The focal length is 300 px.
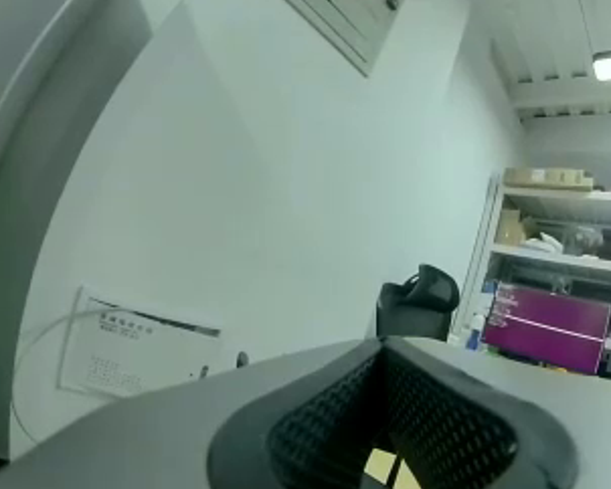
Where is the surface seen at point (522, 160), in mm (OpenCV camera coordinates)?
(1985, -729, 2268)

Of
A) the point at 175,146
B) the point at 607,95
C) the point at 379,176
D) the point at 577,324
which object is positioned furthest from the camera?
the point at 607,95

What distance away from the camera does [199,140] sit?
0.621m

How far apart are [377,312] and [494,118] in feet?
5.674

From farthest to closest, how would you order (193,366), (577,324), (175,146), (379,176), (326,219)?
(577,324) > (379,176) > (326,219) > (193,366) > (175,146)

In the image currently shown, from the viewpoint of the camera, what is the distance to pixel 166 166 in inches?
23.64

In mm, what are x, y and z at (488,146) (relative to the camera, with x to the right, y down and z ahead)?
(1250, -658, 1774)

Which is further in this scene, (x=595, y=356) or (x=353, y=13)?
(x=595, y=356)

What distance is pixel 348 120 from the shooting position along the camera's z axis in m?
0.814

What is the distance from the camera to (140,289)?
0.626 m

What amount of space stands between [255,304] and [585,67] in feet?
8.562

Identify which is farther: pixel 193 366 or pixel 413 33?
pixel 413 33

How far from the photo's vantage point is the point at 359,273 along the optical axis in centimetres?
96.1

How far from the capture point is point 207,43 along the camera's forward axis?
57.0 centimetres

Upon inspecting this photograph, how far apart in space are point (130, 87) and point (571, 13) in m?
2.288

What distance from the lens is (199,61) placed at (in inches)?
22.56

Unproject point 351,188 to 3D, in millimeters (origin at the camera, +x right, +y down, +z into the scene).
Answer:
(129, -160, 873)

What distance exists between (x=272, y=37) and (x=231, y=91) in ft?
0.571

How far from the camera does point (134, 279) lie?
24.20 inches

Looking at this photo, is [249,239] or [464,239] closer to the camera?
[249,239]

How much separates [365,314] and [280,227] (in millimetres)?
447

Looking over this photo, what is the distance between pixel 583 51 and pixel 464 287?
1.917 meters

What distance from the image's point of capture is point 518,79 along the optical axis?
1853 mm
